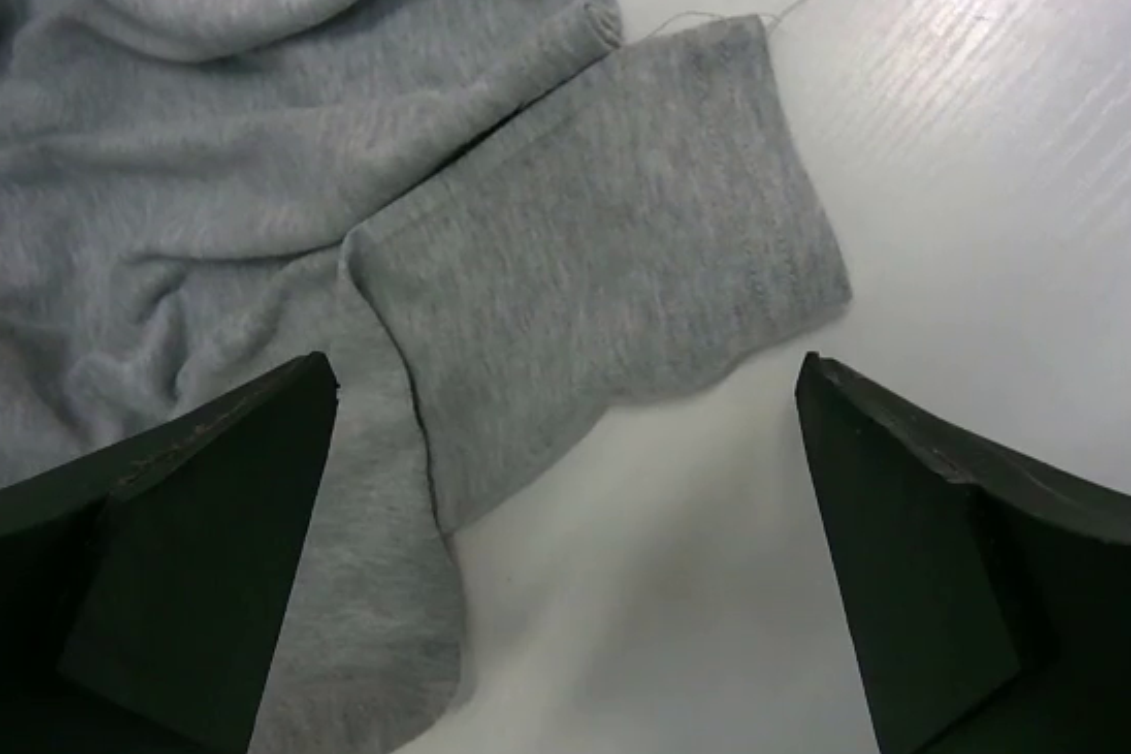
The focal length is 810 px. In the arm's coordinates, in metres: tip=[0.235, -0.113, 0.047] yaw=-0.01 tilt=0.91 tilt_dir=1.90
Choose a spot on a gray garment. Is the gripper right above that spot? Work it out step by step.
Gray garment: at (374, 147)
Going straight down, the gripper lands at: (629, 352)
Offset right in the image: about -0.061 m
Offset up in the image: about 0.048 m
Image right, in the arm's axes = (cos(yaw), sin(yaw)) = (cos(-0.01), sin(-0.01)) = (1.000, -0.010)
Image up, in the arm's axes = (-sin(yaw), cos(yaw)) = (0.010, 1.000)
Move = offset right * image right + offset up * image up = -0.061 * (1.000, -0.010) + 0.048 * (0.010, 1.000) = (-0.061, 0.049) m
New position = tip + move = (0.235, -0.113) + (-0.061, 0.049) = (0.174, -0.064) m
Distance to move = sqrt((-0.061)^2 + 0.049^2) = 0.078 m
Lined up (within 0.02 m)? 0.078 >= 0.02, so no
